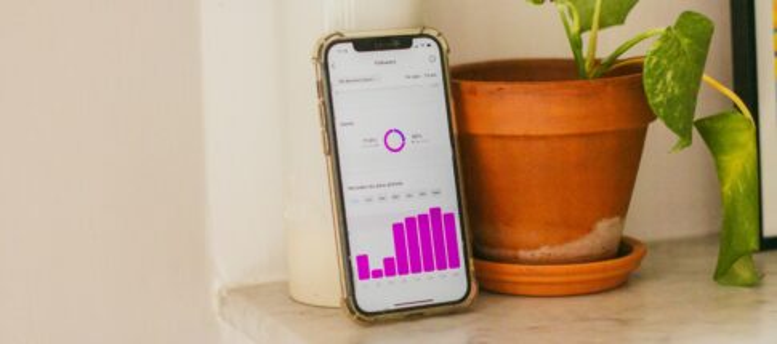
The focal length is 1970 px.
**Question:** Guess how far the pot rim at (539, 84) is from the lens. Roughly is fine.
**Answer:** approximately 1.07 m

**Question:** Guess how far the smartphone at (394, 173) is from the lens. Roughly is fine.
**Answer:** approximately 1.07 m

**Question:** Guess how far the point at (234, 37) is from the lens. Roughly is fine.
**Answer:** approximately 1.12 m

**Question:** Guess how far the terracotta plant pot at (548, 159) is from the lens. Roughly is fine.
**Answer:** approximately 1.08 m

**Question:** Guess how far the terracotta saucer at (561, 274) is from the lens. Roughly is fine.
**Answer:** approximately 1.09 m

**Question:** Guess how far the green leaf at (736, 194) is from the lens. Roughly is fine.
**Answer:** approximately 1.09 m

